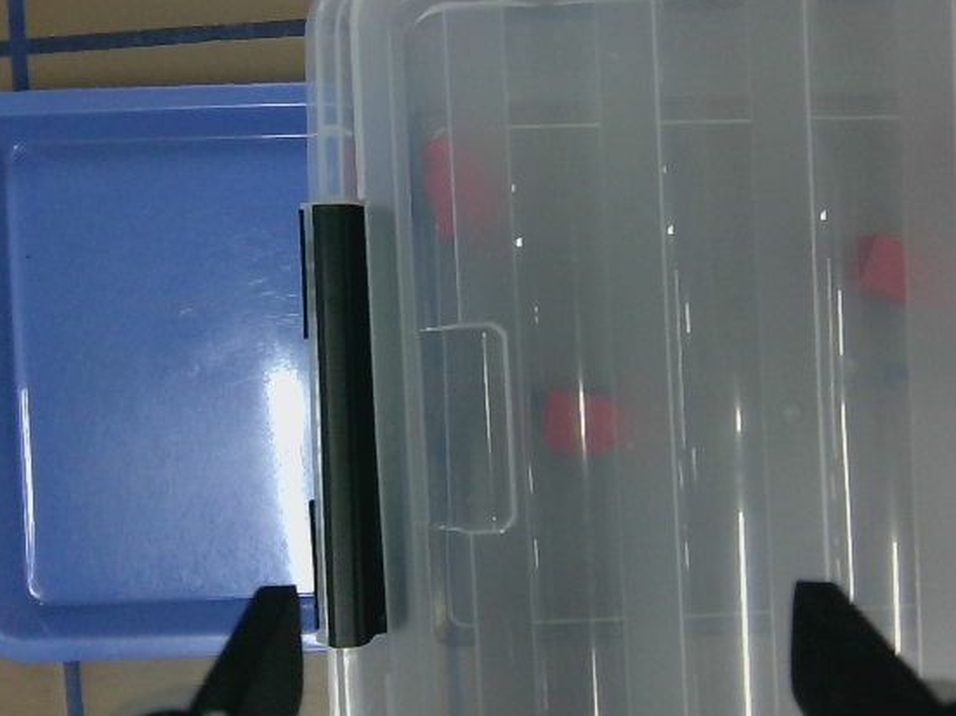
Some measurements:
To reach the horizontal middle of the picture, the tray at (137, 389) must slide right.
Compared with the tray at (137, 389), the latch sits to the right in the photo.
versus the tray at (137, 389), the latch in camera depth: closer
